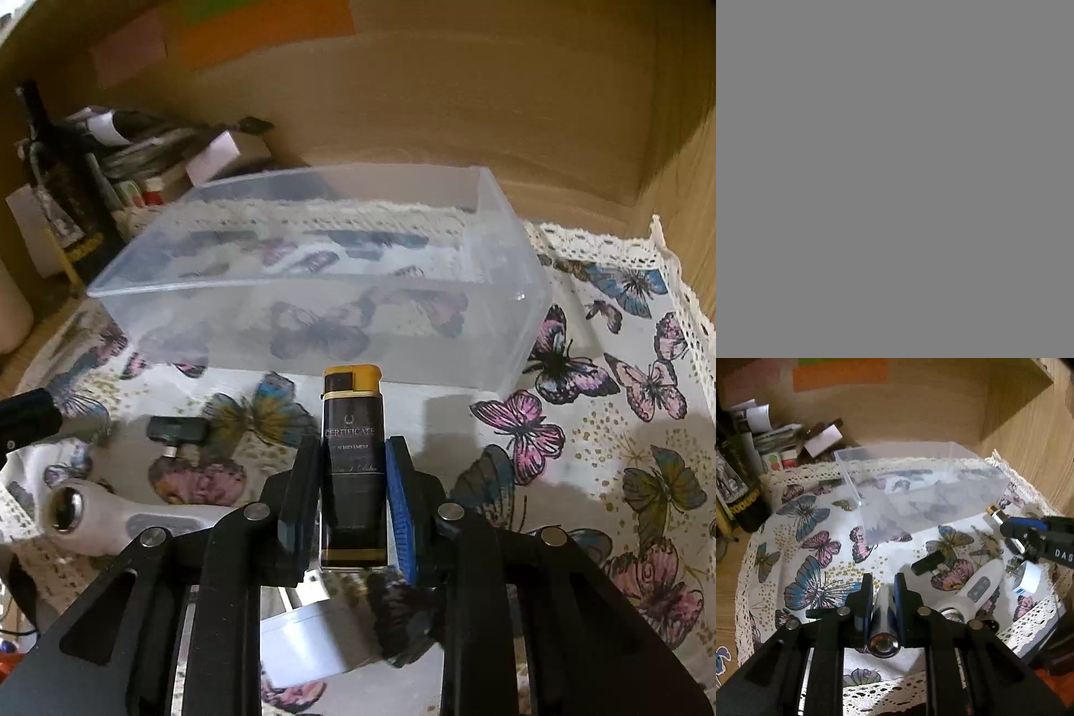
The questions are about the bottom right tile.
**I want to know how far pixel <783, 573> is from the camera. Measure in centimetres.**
It's about 16.6 centimetres away.

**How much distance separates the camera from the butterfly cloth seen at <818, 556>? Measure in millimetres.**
Looks like 189 millimetres.

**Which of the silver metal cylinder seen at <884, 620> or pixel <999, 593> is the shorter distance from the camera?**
Should be the silver metal cylinder seen at <884, 620>.

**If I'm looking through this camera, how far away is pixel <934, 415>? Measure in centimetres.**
Approximately 35.0 centimetres.

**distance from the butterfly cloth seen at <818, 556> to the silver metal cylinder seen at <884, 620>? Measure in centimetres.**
14.2 centimetres or so.

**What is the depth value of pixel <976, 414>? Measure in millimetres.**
The depth is 362 millimetres.

